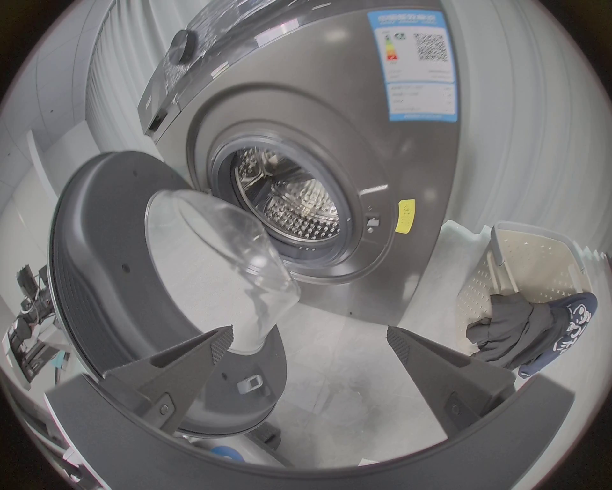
Q: What's the spatial distance between the surface at [365, 254] and the surface at [428, 129]? Answer in a sentence.
A: The direct distance between the surface at [365, 254] and the surface at [428, 129] works out to 0.207 metres.
Q: Tell me how far it is between the surface at [429, 209] and the surface at [401, 316]. Answer in a sentence.
A: The Euclidean distance from the surface at [429, 209] to the surface at [401, 316] measures 0.351 metres.
Q: Estimate how far from the lens the surface at [401, 316] is. Answer in a sentence.
A: The surface at [401, 316] has a depth from the camera of 0.400 metres.
Q: What depth would a depth sensor at the camera report for the surface at [429, 209]? Answer in a sentence.
A: The surface at [429, 209] lies at roughly 0.172 metres from the camera.
